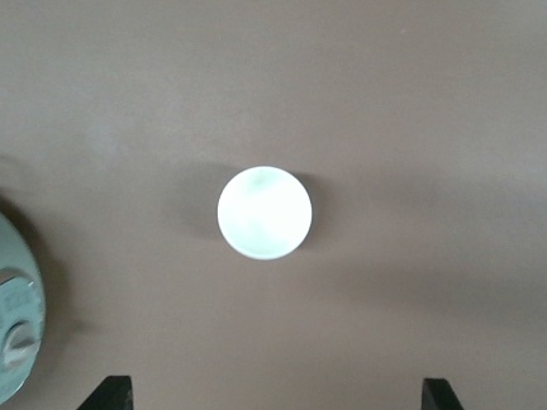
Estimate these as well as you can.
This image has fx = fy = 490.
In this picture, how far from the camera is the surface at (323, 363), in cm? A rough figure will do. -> 50 centimeters.
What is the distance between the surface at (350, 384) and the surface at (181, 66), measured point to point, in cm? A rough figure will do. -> 36 centimeters.
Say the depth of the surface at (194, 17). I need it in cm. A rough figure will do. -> 48 centimeters.
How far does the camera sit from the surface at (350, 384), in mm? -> 503 millimeters.
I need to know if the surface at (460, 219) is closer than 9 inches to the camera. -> No.
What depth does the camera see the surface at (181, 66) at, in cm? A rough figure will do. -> 48 centimeters.
